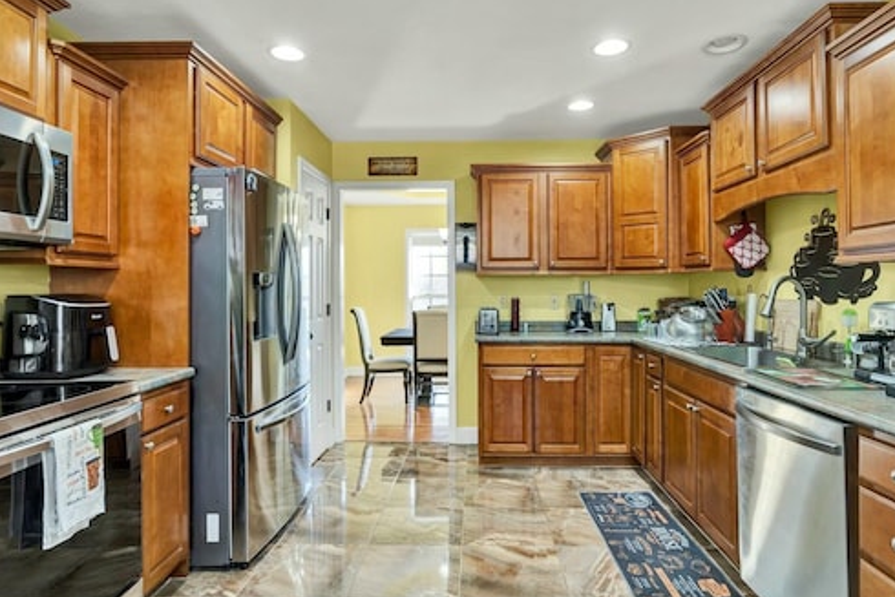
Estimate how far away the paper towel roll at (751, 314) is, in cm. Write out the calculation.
Edge pixels: (752, 292), (748, 343)
True size ≈ 31.1 cm
Size in the image = √((752 − 748)² + (343 − 292)²) = 51 px
Focal length ≈ 560 px
Distance from the camera = focal length × true size ÷ size in the image = 560 × 31.1 ÷ 51 = 341.5 cm
